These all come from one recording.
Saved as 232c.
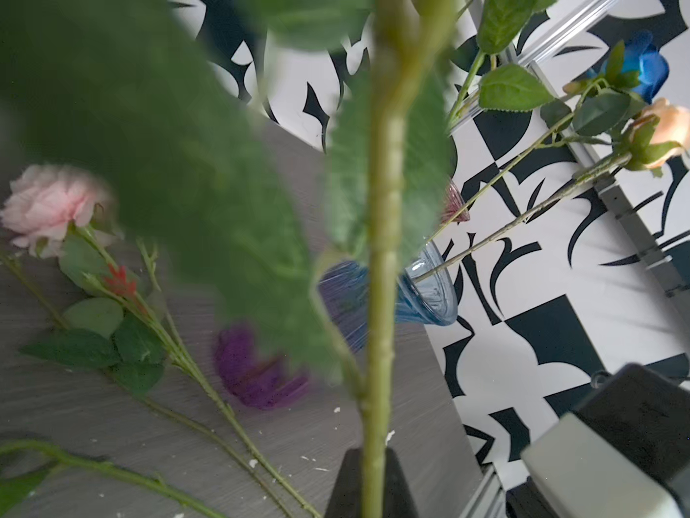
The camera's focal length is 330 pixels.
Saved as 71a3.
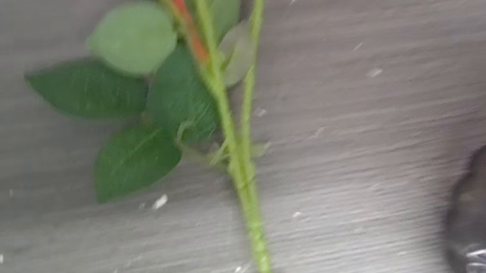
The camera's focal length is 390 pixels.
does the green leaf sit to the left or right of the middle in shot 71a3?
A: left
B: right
A
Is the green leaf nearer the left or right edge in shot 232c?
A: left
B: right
A
